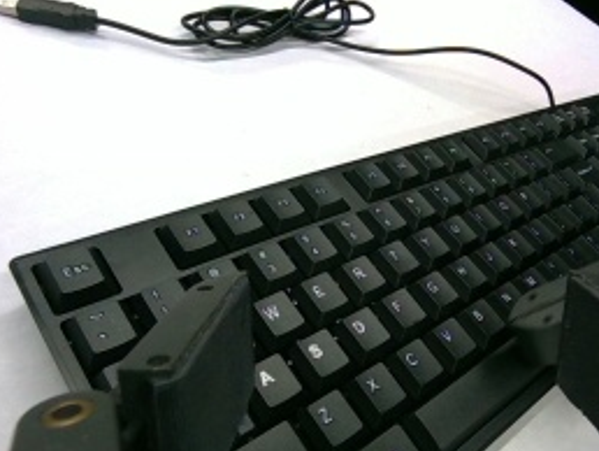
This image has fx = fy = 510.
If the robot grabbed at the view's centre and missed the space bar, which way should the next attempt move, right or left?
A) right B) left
A)

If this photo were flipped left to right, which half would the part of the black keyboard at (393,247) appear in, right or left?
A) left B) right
A)

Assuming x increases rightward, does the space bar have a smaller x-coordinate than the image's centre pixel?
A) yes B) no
B)

